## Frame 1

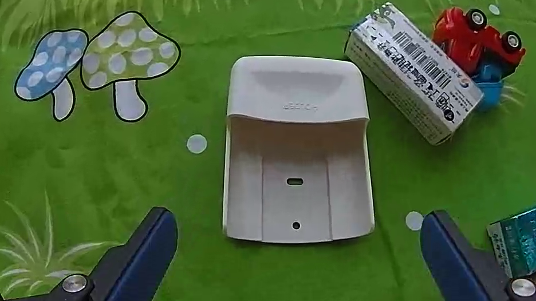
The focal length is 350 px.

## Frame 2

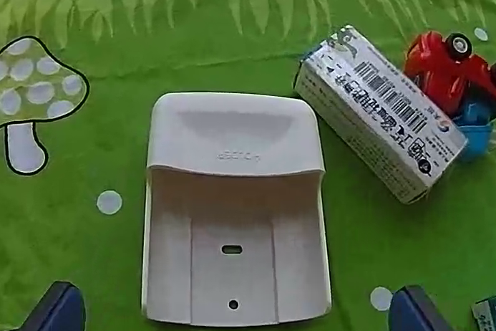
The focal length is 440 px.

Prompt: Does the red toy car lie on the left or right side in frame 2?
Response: Right

